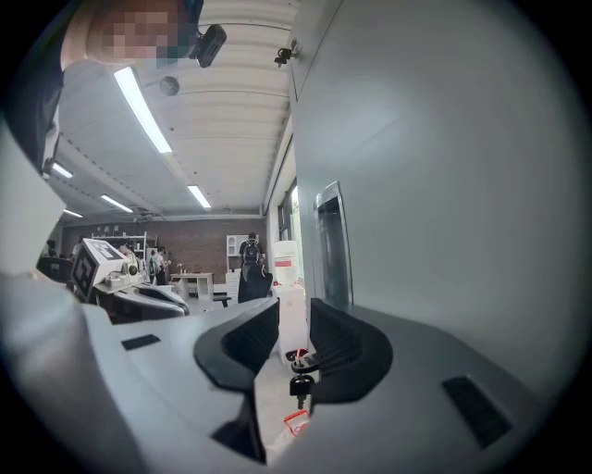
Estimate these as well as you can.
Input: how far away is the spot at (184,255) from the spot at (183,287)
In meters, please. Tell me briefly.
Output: About 1.00 m apart.
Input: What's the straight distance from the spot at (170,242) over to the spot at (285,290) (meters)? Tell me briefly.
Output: Roughly 4.65 m in a straight line.
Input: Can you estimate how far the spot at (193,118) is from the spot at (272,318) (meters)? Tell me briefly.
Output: Just about 2.32 m.
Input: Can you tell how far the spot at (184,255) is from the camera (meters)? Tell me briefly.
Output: Estimated at 3.79 m.
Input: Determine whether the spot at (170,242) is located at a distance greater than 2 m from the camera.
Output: yes
